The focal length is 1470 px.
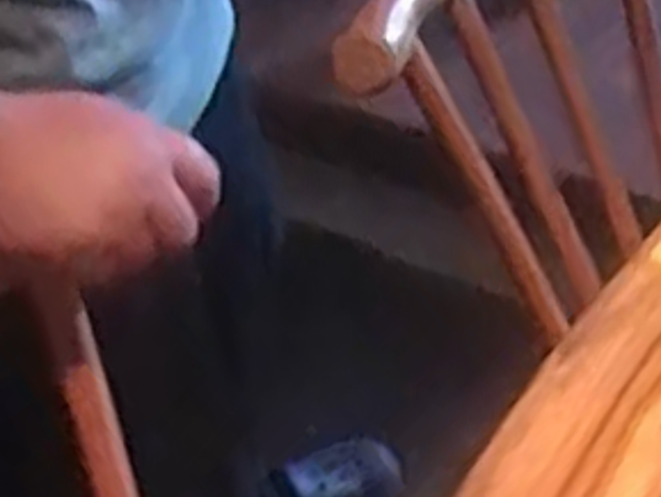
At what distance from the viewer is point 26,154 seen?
70.9cm

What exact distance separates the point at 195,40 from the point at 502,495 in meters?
0.390

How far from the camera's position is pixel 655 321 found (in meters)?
0.779

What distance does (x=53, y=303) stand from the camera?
74.1cm

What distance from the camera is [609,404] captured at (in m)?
0.730

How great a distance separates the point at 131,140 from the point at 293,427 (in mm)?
954

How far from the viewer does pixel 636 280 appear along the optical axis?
2.670ft

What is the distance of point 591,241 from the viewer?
1.215 metres

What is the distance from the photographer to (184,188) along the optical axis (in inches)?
29.28

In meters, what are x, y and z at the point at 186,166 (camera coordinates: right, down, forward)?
(-0.071, -0.041, 0.738)

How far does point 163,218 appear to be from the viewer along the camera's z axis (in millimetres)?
739

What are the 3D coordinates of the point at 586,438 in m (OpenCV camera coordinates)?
(0.125, 0.093, 0.712)

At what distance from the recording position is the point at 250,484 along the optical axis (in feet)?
5.258

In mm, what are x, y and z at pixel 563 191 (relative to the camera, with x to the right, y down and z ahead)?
(195, -48, 1217)
